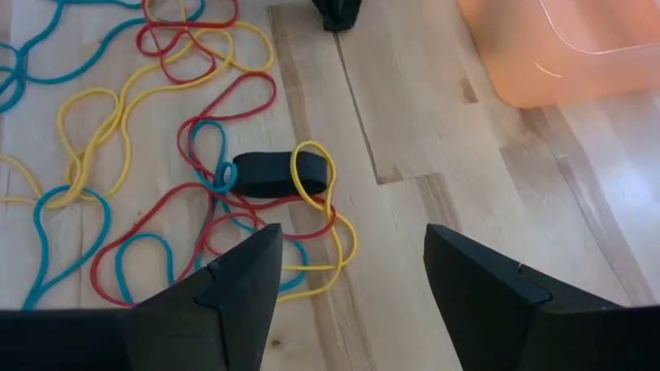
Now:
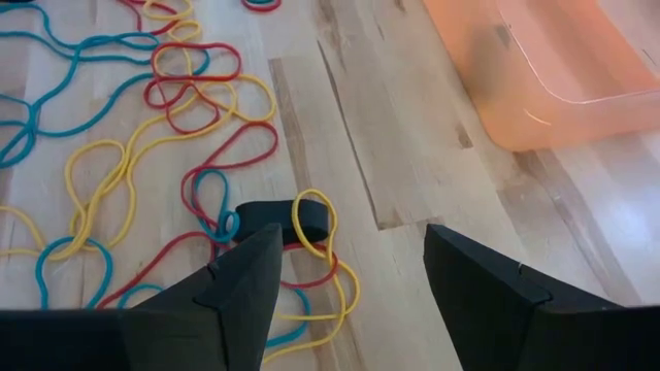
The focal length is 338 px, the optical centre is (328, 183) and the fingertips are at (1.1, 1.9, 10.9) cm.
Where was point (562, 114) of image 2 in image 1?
[575, 66]
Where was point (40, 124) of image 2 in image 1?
[29, 70]
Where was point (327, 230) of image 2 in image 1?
[326, 183]
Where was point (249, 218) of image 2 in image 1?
[246, 171]
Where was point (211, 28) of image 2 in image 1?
out of view
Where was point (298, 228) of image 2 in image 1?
[297, 181]
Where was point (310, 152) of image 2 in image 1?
[310, 103]
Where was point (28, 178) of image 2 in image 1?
[20, 126]
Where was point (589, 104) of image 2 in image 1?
[605, 55]
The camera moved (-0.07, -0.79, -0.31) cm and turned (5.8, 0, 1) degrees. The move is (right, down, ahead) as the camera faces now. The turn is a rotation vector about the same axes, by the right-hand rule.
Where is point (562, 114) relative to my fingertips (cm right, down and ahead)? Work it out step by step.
Match in image 1: (575, 66)
Lens distortion: small
Without the rotation = (575, 66) rotated by (-5.8, 0, -1) degrees = (566, 99)
Shift in y = 99 - 114 = -15 px
Pixels from centre = 99 - 183 = -84 px
Depth = (focal length * move down - pixels from centre * move ahead) / shift = (338 * (-0.79) - (-84) * (-0.31)) / (-15) = (-267.02 - 26.04) / (-15) = -293.06 / (-15) = 19.5 cm
Right of the camera ≈ 13.7 cm
Down from the camera ≈ -4.0 cm
From the fingertips = (right, down, depth) - fingertips = (13.7, -4.0, 19.5) - (1.1, 1.9, 10.9) = (12.6, -5.9, 8.6) cm
Would the fingertips close on that exact spot? no
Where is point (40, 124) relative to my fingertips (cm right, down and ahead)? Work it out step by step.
Match in image 1: (29, 70)
Lens distortion: small
Without the rotation = (29, 70) rotated by (-5.8, 0, -1) degrees = (36, 112)
Shift in y = 112 - 124 = -12 px
Pixels from centre = 112 - 183 = -71 px
Depth = (focal length * move down - pixels from centre * move ahead) / shift = (338 * (-0.79) - (-71) * (-0.31)) / (-12) = (-267.02 - 22.01) / (-12) = -289.03 / (-12) = 24.1 cm
Right of the camera ≈ -20.8 cm
Down from the camera ≈ -4.3 cm
From the fingertips = (right, down, depth) - fingertips = (-20.8, -4.3, 24.1) - (1.1, 1.9, 10.9) = (-21.9, -6.2, 13.2) cm
Would the fingertips close on that exact spot? no
